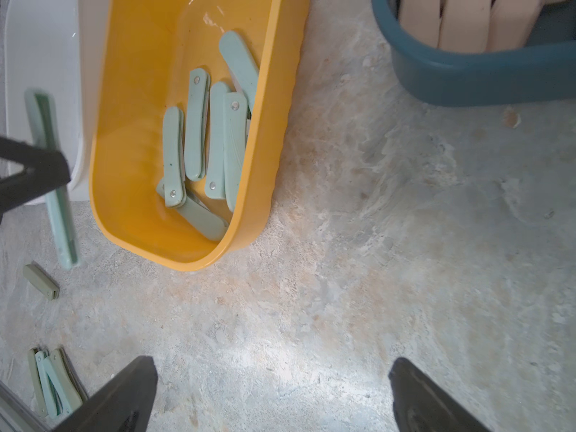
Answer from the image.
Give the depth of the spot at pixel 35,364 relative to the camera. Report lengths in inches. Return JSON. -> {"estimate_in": 14}
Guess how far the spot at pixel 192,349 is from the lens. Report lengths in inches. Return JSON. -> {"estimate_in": 10}
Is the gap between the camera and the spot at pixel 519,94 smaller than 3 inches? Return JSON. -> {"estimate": false}
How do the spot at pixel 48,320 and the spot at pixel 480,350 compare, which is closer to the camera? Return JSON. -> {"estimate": "spot at pixel 480,350"}
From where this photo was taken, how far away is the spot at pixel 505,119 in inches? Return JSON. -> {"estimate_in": 6}
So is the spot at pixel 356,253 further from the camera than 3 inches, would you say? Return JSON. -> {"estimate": true}
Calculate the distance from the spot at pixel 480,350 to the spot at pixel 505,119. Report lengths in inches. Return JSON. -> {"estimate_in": 5}
